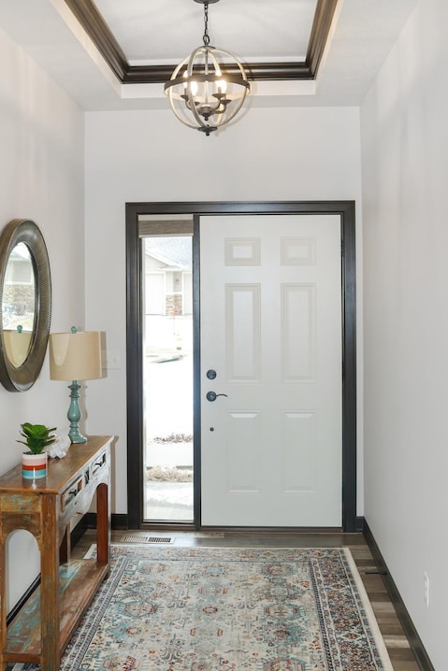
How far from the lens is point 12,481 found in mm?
2698

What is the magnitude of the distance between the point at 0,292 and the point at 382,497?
2.30 meters

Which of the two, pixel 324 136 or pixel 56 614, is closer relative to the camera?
pixel 56 614

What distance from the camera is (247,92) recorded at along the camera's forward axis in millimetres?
3124

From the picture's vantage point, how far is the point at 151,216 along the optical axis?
4.49 metres

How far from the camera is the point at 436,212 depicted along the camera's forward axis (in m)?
2.53

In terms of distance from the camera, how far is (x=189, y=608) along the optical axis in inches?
126

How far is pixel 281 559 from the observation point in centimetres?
387

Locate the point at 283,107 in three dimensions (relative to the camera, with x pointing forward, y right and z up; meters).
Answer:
(4.39, 0.38, 1.46)

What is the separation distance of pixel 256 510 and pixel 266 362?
993mm

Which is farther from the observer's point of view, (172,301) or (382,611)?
(172,301)

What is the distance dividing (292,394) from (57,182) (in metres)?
1.96

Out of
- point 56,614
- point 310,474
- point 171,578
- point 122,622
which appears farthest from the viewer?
point 310,474

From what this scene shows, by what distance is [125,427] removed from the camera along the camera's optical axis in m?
4.45

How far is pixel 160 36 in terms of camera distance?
145 inches

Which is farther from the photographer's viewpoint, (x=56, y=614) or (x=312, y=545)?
(x=312, y=545)

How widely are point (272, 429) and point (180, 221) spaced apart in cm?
150

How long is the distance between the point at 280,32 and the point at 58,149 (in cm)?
138

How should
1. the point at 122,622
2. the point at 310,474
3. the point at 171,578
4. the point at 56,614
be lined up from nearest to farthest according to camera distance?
the point at 56,614
the point at 122,622
the point at 171,578
the point at 310,474

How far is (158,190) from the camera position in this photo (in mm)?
4459

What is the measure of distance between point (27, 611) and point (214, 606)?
89cm

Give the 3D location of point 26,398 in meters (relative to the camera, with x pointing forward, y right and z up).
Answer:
(3.30, -0.98, -0.31)

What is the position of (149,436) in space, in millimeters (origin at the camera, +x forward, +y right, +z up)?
(4560, -512, -695)
